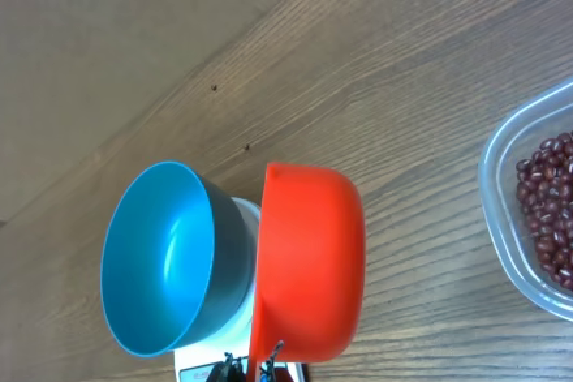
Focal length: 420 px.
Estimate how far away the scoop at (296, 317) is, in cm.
10.6
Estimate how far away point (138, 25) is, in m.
0.480
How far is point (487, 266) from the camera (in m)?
0.279
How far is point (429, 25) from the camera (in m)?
0.340
